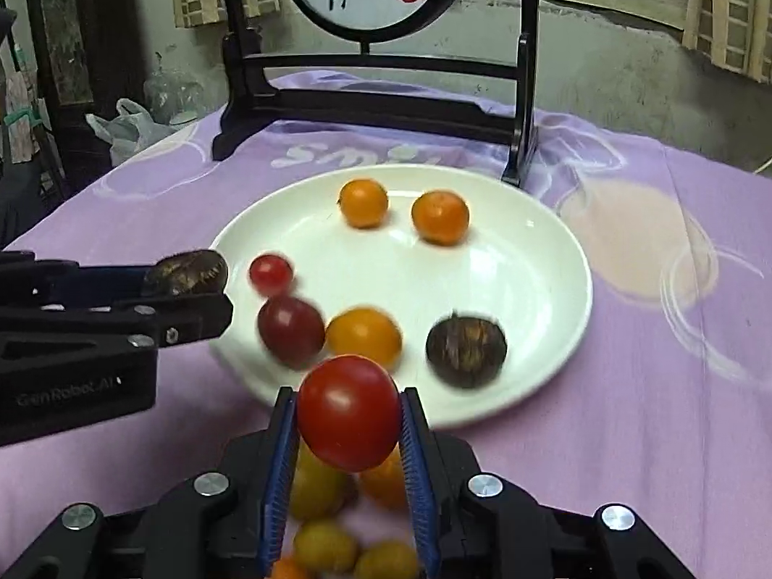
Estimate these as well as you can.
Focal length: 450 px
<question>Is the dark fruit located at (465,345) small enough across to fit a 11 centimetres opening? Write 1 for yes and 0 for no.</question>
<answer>1</answer>
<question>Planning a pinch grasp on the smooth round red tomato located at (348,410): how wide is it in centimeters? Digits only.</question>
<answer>2.7</answer>
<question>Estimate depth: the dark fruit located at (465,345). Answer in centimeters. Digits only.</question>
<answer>22.3</answer>
